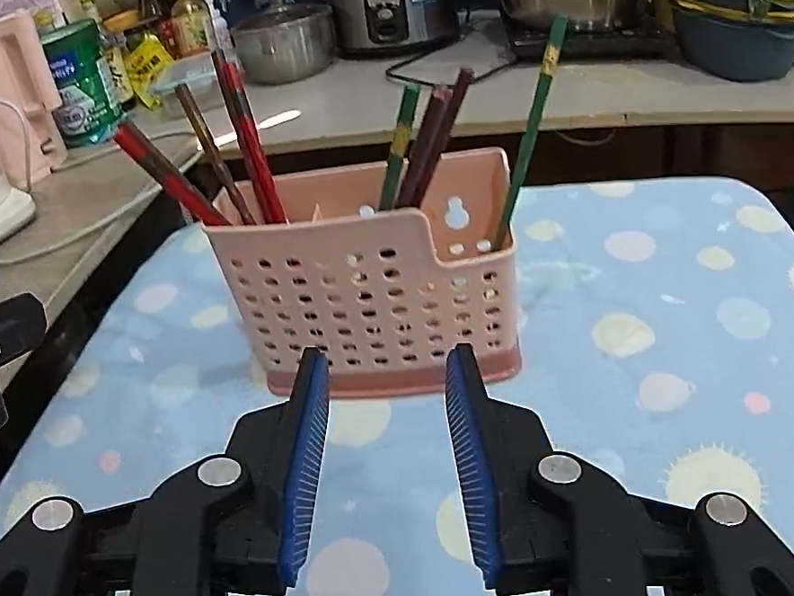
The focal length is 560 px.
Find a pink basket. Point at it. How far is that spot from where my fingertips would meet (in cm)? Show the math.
Where the fingertips would meet: at (390, 381), depth ≈ 12.9 cm
Pink basket: at (384, 291), depth ≈ 33.1 cm
Ahead = object depth - fingertip depth = 33.1 - 12.9 = 20.2 cm
Right of the fingertips ≈ -0.2 cm
Down from the fingertips ≈ 0.1 cm
Total distance = √(ahead² + right² + down²) = √(20.2² + (-0.2)² + 0.1²) = 20.2 cm
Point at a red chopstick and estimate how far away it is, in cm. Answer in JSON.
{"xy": [140, 149], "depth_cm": 29.2}
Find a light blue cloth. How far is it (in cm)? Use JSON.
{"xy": [689, 352], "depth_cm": 34.9}
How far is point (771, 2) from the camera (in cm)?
59.7
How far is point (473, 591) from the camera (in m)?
0.246
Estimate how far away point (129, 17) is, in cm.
105.6
